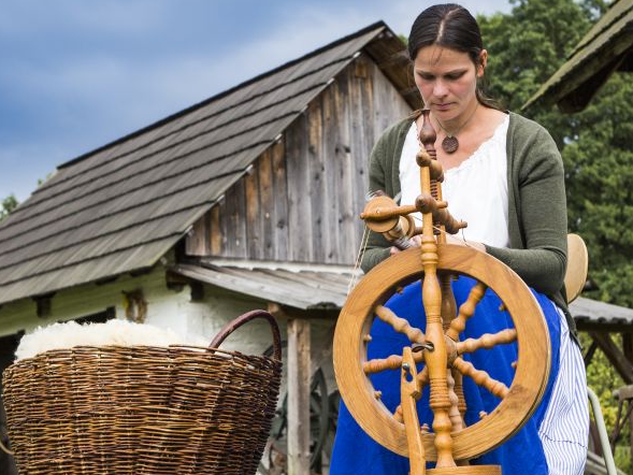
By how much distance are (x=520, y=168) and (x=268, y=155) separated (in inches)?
308

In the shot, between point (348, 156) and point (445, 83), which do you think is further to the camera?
point (348, 156)

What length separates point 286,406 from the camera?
9.79 meters

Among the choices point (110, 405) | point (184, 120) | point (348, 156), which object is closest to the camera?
point (110, 405)

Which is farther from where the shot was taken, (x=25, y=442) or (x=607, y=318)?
(x=607, y=318)

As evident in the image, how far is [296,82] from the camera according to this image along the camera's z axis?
38.5 feet

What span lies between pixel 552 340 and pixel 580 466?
14.3 inches

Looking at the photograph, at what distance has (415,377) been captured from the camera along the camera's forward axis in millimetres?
2548

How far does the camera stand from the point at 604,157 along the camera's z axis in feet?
67.8

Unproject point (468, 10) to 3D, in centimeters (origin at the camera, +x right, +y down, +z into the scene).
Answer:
(40, -60, 291)

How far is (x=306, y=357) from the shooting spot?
8.96 m

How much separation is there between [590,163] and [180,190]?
467 inches

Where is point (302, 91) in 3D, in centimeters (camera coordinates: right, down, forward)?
(-14, -148, 1114)

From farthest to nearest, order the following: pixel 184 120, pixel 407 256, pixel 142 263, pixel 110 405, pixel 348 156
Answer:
1. pixel 184 120
2. pixel 348 156
3. pixel 142 263
4. pixel 110 405
5. pixel 407 256

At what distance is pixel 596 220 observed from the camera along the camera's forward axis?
66.1ft

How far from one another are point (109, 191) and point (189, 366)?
1003 cm

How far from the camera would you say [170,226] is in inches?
385

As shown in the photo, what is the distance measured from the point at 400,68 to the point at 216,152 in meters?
2.15

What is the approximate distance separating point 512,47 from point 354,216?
1147cm

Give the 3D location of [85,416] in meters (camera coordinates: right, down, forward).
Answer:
(-0.65, 0.50, 3.08)

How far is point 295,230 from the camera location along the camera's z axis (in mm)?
10860

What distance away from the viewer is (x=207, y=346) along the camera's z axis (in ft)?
10.4

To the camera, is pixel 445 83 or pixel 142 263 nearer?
pixel 445 83
